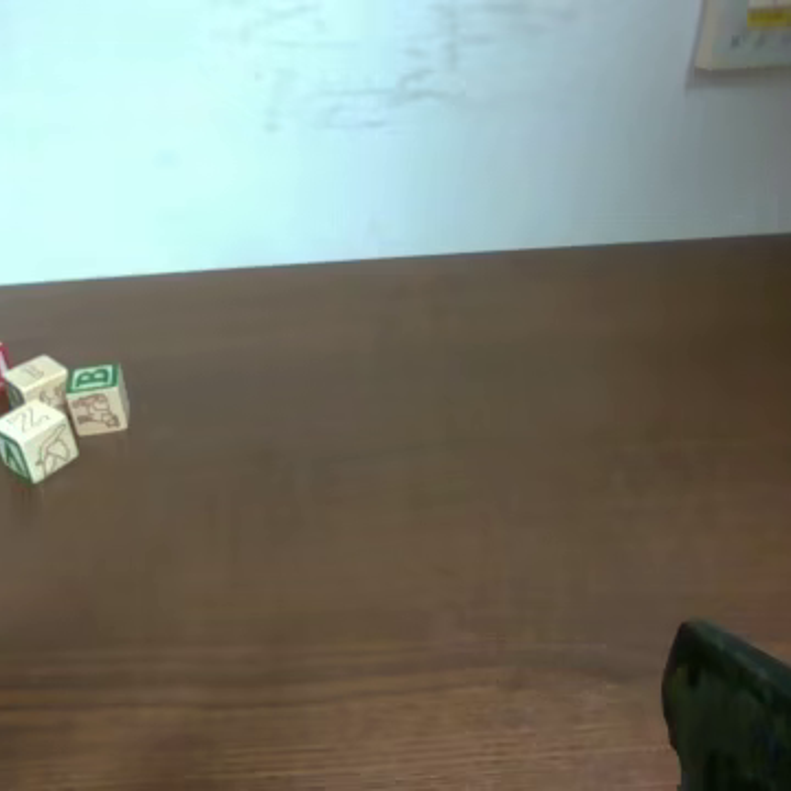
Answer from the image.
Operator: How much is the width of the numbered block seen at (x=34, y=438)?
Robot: roughly 4.1 cm
